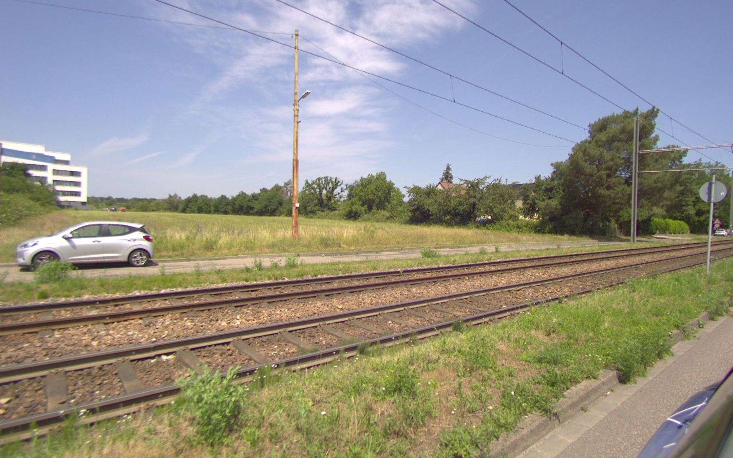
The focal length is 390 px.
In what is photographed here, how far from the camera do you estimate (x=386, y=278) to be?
11.9 m

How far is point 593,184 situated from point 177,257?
1777 inches

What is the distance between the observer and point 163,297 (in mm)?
8269

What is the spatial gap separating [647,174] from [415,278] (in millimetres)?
40536

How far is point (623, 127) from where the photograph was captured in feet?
140

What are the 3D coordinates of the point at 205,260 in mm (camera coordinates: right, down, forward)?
(-6480, 1231, 15823)

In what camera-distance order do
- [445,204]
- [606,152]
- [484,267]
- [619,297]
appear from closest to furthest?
[619,297]
[484,267]
[606,152]
[445,204]

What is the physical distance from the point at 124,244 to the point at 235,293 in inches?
249

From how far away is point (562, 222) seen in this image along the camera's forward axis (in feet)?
163

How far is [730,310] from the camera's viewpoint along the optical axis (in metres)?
7.27

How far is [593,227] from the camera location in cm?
4698

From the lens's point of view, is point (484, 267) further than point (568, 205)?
No

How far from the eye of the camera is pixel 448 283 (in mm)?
10764

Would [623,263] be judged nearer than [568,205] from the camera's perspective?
Yes

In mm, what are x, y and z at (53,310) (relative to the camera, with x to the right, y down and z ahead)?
(-5634, 1405, 7063)

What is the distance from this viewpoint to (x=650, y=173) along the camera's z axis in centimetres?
3985

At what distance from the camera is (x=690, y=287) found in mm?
8187

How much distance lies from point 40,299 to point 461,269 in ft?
39.5

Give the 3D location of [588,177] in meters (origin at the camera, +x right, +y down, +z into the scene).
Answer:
(23.83, -5.30, 42.24)

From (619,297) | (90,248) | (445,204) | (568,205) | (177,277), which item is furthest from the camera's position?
(445,204)

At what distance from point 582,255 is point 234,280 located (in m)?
18.9

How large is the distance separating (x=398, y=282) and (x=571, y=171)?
40.3m

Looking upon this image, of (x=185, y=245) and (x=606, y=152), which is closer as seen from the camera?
(x=185, y=245)
